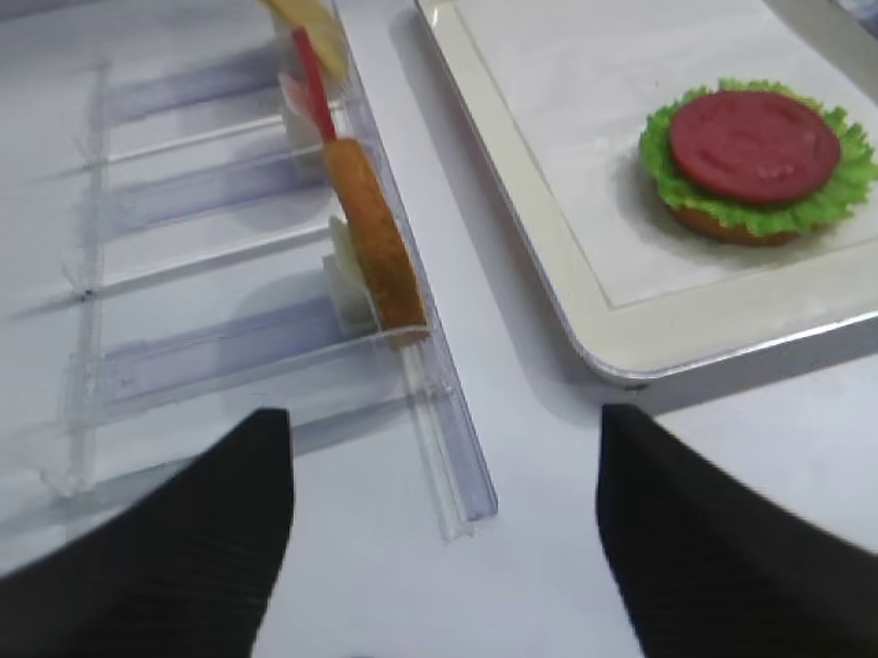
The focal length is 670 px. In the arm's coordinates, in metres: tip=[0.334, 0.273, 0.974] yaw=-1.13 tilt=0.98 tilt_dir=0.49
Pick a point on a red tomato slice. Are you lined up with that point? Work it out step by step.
Red tomato slice: pixel (757, 147)
Going straight down, the gripper lands at: (471, 622)
Offset right in the picture ≈ 0.156 m
Offset up in the picture ≈ 0.219 m
Picture right, in the arm's axes = (cos(yaw), sin(yaw)) = (cos(-1.13), sin(-1.13)) = (0.427, -0.904)
Picture up, in the arm's axes = (-sin(yaw), cos(yaw)) = (0.904, 0.427)
Move = offset right × picture right + offset up × picture up = 0.156 × (0.427, -0.904) + 0.219 × (0.904, 0.427) = (0.265, -0.048) m
New position = tip + move = (0.334, 0.273) + (0.265, -0.048) = (0.599, 0.225) m
Distance to move = √(0.265² + (-0.048)²) = 0.269 m
Lined up (within 0.02 m)? 0.269 ≥ 0.02, so no
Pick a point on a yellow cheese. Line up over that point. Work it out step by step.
Yellow cheese: pixel (327, 28)
Going straight down, the gripper lands at: (471, 622)
Offset right in the picture ≈ -0.083 m
Offset up in the picture ≈ 0.356 m
Picture right, in the arm's axes = (cos(yaw), sin(yaw)) = (cos(-1.13), sin(-1.13)) = (0.427, -0.904)
Picture up, in the arm's axes = (-sin(yaw), cos(yaw)) = (0.904, 0.427)
Move = offset right × picture right + offset up × picture up = -0.083 × (0.427, -0.904) + 0.356 × (0.904, 0.427) = (0.286, 0.227) m
New position = tip + move = (0.334, 0.273) + (0.286, 0.227) = (0.620, 0.500) m
Distance to move = √(0.286² + 0.227²) = 0.365 m
Already lined up (within 0.02 m)? 0.365 ≥ 0.02, so no
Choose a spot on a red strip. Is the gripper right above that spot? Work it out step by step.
Red strip: pixel (299, 37)
Going straight down, the gripper lands at: (471, 622)
Offset right in the picture ≈ -0.082 m
Offset up in the picture ≈ 0.280 m
Picture right, in the arm's axes = (cos(yaw), sin(yaw)) = (cos(-1.13), sin(-1.13)) = (0.427, -0.904)
Picture up, in the arm's axes = (-sin(yaw), cos(yaw)) = (0.904, 0.427)
Move = offset right × picture right + offset up × picture up = -0.082 × (0.427, -0.904) + 0.280 × (0.904, 0.427) = (0.218, 0.194) m
New position = tip + move = (0.334, 0.273) + (0.218, 0.194) = (0.552, 0.467) m
Distance to move = √(0.218² + 0.194²) = 0.292 m
Lined up (within 0.02 m)? 0.292 ≥ 0.02, so no
